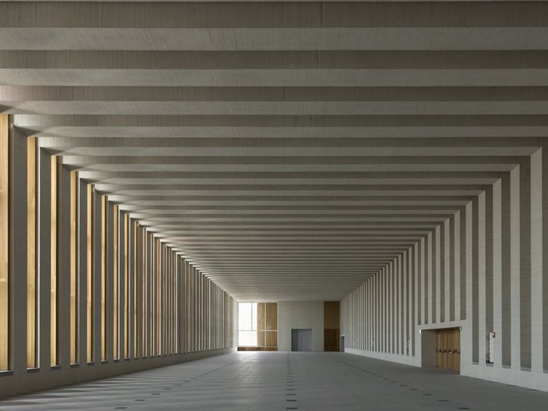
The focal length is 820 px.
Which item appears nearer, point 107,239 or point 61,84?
point 61,84

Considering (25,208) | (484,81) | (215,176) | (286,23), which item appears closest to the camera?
(286,23)

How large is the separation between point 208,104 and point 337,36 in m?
3.95

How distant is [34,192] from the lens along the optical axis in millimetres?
18421

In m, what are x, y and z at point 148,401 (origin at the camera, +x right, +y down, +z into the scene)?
(-2.24, 3.50, 14.52)

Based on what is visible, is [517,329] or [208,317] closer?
[517,329]

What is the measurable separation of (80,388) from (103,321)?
6.43 meters

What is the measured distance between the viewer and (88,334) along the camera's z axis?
23.5 metres

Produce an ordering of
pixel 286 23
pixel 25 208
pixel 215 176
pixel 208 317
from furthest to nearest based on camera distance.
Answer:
pixel 208 317 > pixel 215 176 > pixel 25 208 > pixel 286 23

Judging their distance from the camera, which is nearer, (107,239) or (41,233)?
(41,233)

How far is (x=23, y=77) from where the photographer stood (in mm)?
13662

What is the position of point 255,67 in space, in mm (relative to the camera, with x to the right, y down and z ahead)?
(-287, -2186, 13116)

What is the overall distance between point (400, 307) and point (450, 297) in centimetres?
1203

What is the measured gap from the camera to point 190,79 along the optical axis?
13644mm

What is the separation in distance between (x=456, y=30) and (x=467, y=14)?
0.81 feet

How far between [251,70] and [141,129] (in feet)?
13.3

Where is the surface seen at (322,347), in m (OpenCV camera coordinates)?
(4.62, 13.46, 77.92)

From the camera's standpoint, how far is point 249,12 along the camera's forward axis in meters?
11.3

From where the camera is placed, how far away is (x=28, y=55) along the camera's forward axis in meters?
13.1

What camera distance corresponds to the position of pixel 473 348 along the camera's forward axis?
2467 centimetres

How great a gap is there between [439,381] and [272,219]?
8.65m

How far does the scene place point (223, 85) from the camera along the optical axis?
46.6 feet

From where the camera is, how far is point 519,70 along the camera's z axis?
1318 centimetres
